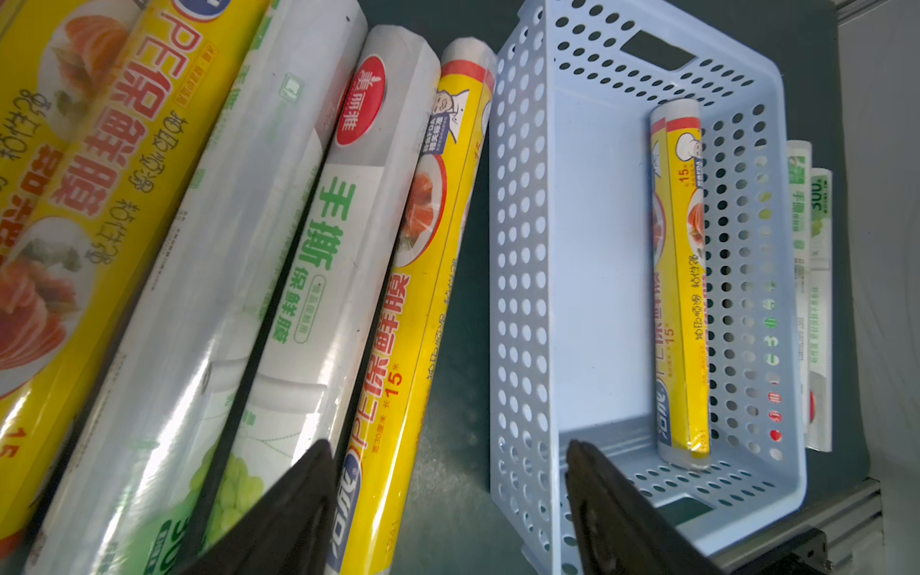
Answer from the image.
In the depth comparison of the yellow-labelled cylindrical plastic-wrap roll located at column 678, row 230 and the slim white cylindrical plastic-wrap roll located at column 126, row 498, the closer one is the slim white cylindrical plastic-wrap roll.
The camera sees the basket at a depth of 285mm.
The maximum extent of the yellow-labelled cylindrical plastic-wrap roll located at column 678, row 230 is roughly 304mm.
